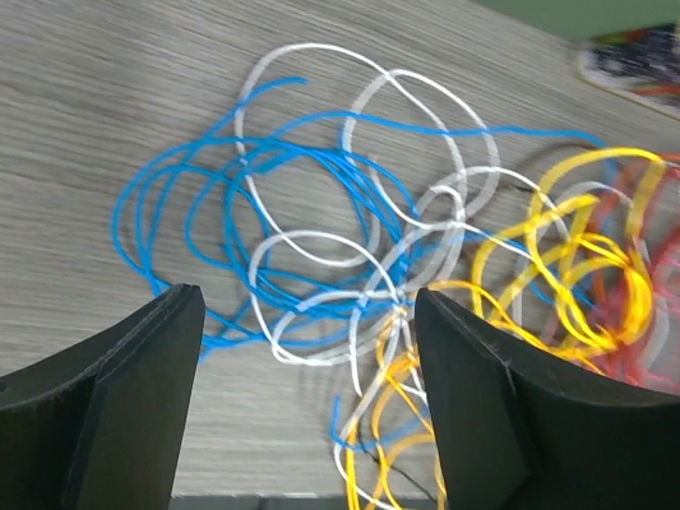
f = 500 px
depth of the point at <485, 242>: 26.4 centimetres.
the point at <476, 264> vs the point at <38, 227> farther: The point at <476, 264>.
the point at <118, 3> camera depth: 17.7 centimetres.
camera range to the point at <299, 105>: 21.2 centimetres.
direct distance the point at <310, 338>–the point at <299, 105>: 10.7 centimetres.
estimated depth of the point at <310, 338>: 23.8 centimetres.
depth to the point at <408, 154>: 23.8 centimetres.
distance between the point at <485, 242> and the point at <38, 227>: 20.6 centimetres.
